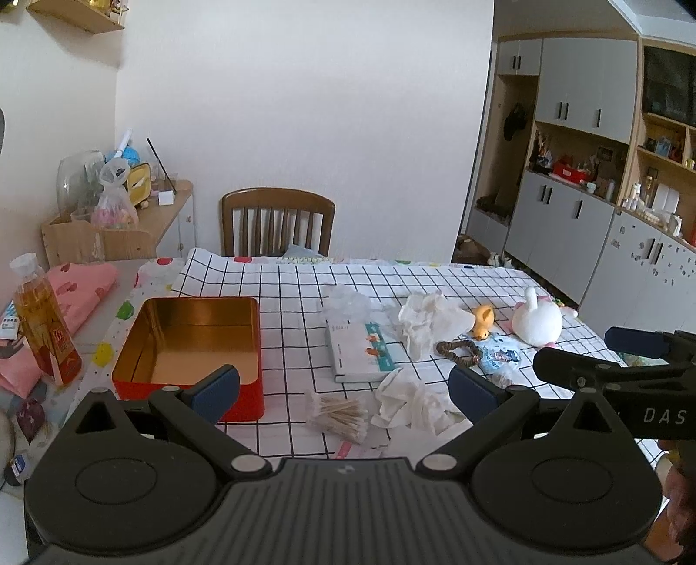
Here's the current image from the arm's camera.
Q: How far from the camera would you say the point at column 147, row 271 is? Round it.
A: about 60 centimetres
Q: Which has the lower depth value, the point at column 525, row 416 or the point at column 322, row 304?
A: the point at column 525, row 416
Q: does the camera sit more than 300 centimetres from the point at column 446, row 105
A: no
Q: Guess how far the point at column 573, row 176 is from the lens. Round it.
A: about 201 centimetres
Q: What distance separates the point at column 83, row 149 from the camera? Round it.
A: about 74 centimetres
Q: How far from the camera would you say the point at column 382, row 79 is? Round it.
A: about 117 centimetres
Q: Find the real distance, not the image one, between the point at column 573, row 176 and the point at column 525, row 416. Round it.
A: about 278 centimetres
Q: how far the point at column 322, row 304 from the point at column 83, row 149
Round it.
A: about 98 centimetres
